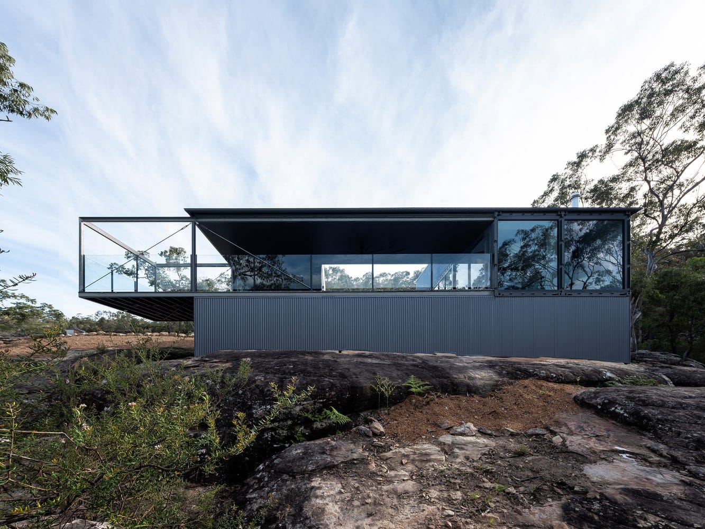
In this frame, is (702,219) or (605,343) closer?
(605,343)

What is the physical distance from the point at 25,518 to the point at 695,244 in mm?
26906

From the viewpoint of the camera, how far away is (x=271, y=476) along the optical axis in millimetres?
2654

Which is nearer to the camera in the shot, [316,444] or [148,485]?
[148,485]

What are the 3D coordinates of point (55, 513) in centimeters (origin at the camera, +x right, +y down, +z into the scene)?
(-159, 133, 147)

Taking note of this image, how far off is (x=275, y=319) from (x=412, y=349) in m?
4.39

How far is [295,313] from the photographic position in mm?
8695

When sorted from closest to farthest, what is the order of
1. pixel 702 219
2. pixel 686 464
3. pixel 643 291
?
pixel 686 464 → pixel 643 291 → pixel 702 219

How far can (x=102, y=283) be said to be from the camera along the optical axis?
8.53 meters

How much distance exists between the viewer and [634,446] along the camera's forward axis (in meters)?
2.90

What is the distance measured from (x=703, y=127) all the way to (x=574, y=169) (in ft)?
18.6

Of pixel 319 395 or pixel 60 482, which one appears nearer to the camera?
pixel 60 482

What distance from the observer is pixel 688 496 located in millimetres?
2150

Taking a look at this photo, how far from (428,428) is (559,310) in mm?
7620

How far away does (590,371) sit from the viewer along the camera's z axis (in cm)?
557

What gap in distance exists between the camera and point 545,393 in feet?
14.6

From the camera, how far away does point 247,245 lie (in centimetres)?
1238

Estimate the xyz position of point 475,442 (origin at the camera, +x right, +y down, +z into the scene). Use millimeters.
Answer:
(1437, 2075, 3199)

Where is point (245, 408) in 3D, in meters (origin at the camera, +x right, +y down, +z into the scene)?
(-1.40, 1.88, 3.59)

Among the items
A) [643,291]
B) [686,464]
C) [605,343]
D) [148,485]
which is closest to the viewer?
[148,485]

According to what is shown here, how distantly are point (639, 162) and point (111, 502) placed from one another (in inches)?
1008

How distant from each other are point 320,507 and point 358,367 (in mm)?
2727

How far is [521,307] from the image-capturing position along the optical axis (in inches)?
343
